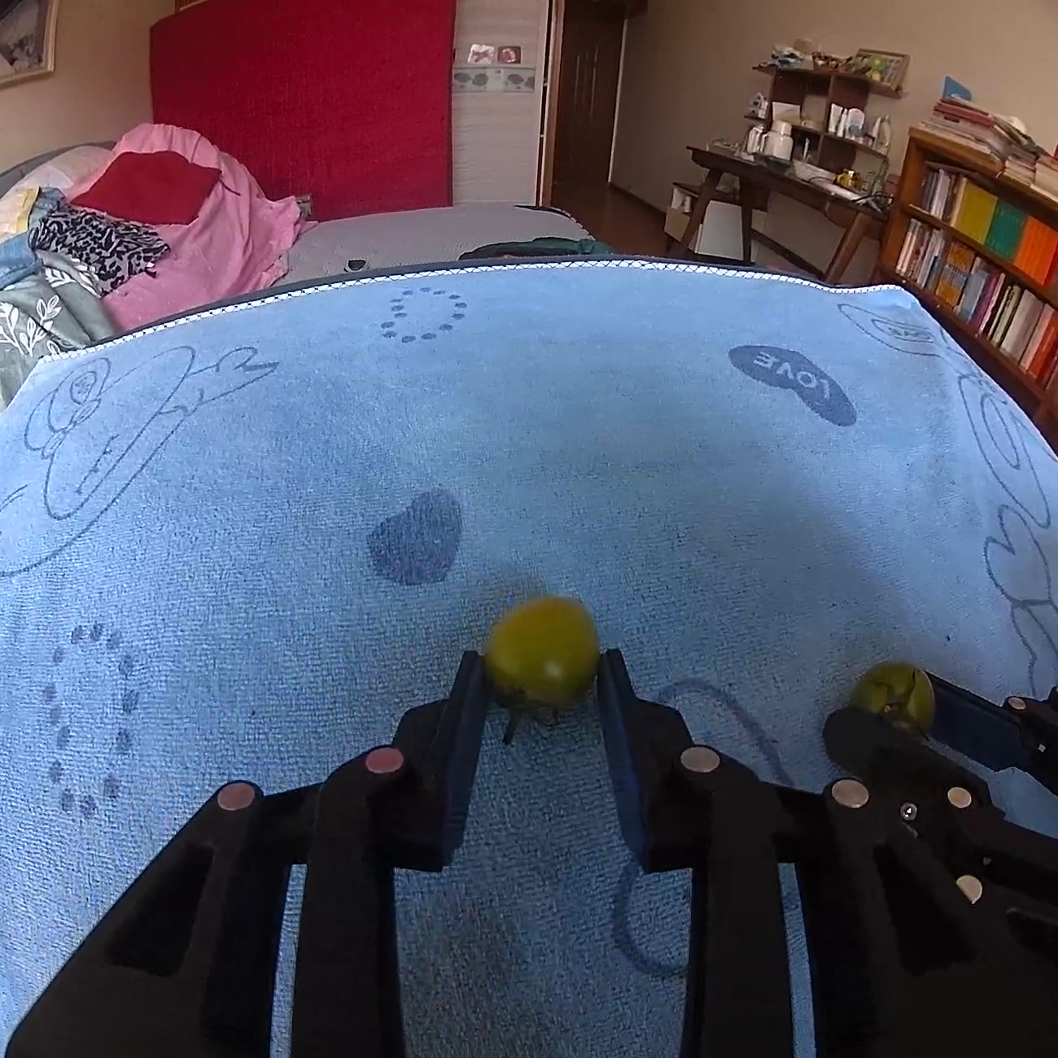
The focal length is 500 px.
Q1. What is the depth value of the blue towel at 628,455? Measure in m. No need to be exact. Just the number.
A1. 0.19

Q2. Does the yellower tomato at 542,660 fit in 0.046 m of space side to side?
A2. yes

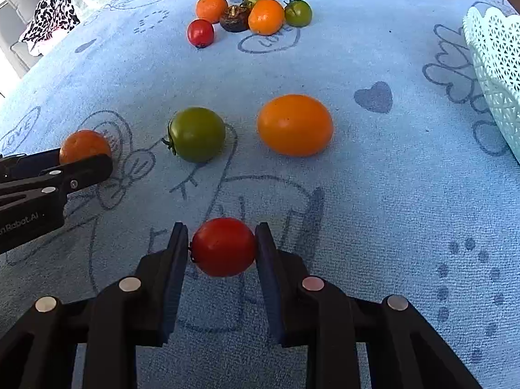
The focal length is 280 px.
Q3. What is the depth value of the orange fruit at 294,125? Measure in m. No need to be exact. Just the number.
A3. 0.15

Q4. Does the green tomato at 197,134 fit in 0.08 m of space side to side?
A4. yes

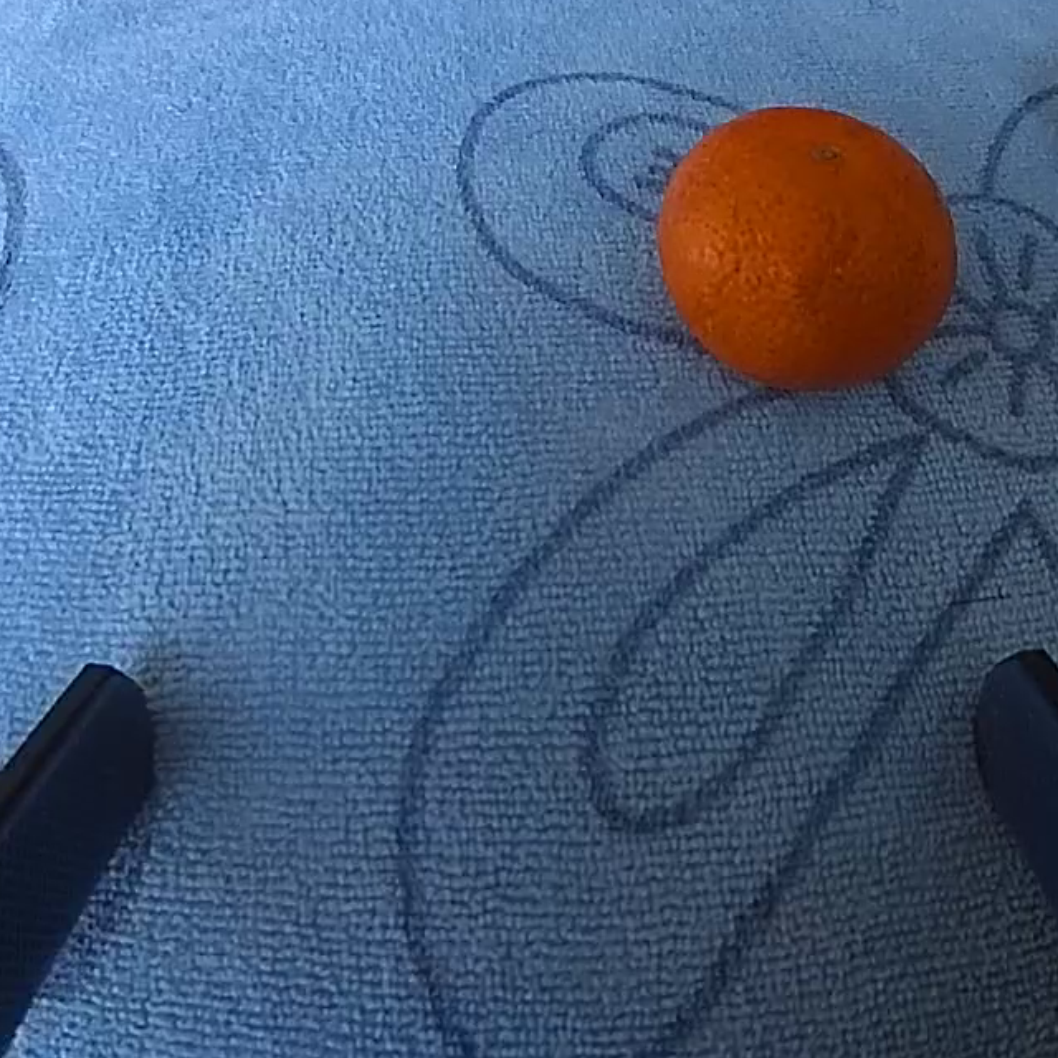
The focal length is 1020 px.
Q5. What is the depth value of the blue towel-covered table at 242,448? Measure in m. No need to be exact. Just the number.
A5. 0.14

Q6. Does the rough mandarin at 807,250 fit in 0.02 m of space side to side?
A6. no

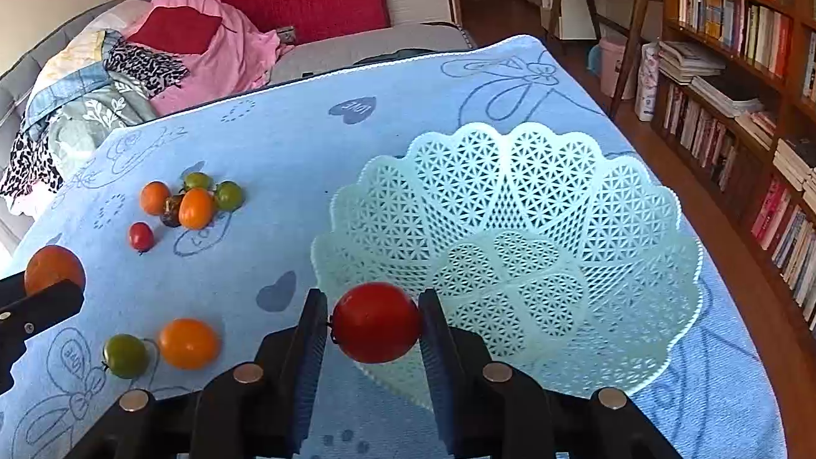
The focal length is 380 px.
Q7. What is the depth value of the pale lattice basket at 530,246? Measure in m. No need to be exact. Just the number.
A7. 0.25

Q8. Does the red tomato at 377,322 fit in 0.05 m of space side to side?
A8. yes

